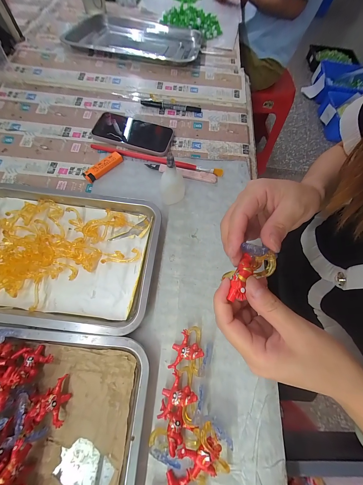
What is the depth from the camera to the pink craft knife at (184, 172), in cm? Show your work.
Edges: (145, 165), (217, 179)
Real size across the line of sight: about 14.2 cm
Apparent size = sqrt((217 - 145)^2 + (179 - 165)^2) = 73 px
Focal length: about 190 px
Distance = focal length * real size / apparent size = 190 * 14.2 / 73 = 37.0 cm
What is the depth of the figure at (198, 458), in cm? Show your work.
Edges: (181, 458), (221, 445)
Real size across the line of sight: about 4.6 cm
Apparent size = sqrt((221 - 181)^2 + (458 - 445)^2) = 42 px
Distance = focal length * real size / apparent size = 190 * 4.6 / 42 = 20.8 cm
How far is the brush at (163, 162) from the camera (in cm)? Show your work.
Edges: (91, 147), (223, 173)
Real size across the line of sight: about 26.7 cm
Apparent size = sqrt((223 - 91)^2 + (173 - 147)^2) = 135 px
Distance = focal length * real size / apparent size = 190 * 26.7 / 135 = 37.6 cm
